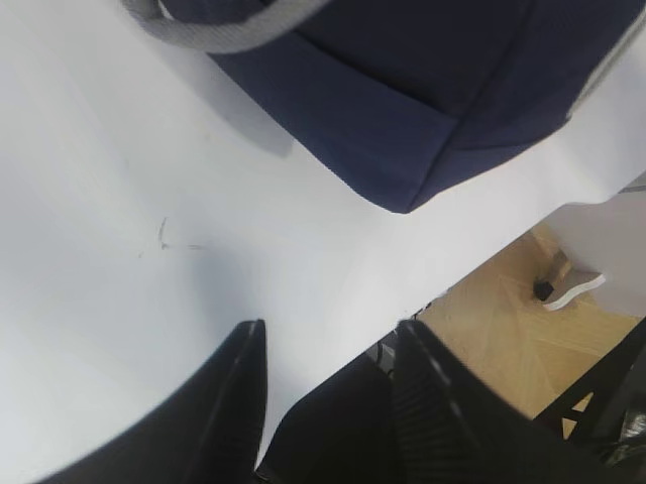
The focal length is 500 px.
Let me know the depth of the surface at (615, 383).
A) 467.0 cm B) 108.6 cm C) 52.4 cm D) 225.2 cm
C
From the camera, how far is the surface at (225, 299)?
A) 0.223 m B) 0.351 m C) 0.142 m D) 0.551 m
B
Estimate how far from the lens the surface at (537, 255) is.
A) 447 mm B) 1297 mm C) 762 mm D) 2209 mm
B
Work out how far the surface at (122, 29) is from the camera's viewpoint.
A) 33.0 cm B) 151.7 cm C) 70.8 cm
A
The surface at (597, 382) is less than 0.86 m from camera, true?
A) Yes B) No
A
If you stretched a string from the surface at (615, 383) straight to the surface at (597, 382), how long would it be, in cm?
1.9 cm
